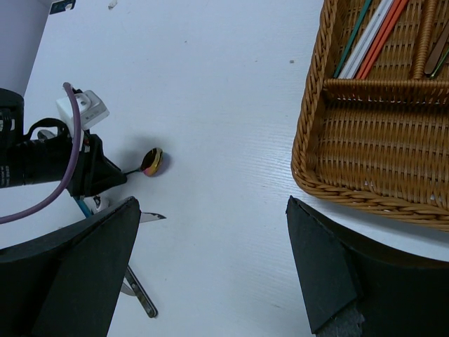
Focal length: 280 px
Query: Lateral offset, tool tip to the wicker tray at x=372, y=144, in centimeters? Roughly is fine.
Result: right 18 cm
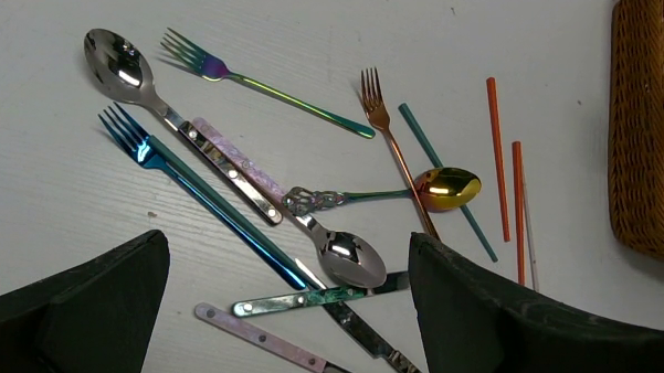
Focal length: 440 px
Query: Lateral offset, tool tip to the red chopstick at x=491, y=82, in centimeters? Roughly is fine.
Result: right 22 cm
